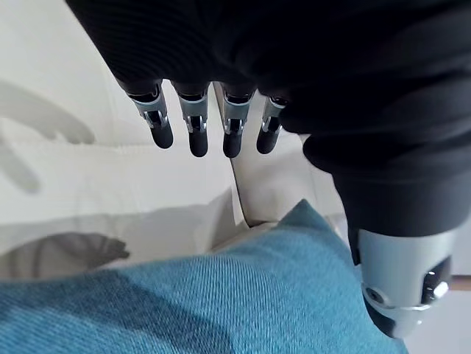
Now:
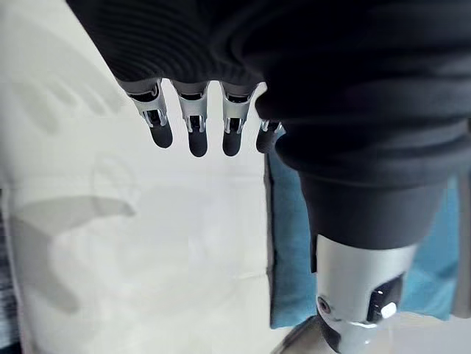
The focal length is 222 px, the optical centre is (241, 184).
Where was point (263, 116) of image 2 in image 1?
on the gripper
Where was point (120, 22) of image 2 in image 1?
on the gripper
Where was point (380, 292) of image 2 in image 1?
on the gripper
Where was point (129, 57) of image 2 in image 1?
on the gripper
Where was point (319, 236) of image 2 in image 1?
on the gripper
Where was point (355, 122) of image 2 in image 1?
on the gripper
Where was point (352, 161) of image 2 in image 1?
on the gripper
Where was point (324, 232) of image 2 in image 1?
on the gripper
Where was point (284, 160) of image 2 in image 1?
on the gripper
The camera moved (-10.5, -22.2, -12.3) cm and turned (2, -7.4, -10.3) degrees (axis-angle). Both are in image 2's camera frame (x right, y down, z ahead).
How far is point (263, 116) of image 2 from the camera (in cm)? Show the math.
Same point in image 1: it moves with the camera, so can't triangulate
Depth by eye ≈ 7.4 cm
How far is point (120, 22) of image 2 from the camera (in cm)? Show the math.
Same point in image 1: it moves with the camera, so can't triangulate
Depth by eye ≈ 6.3 cm
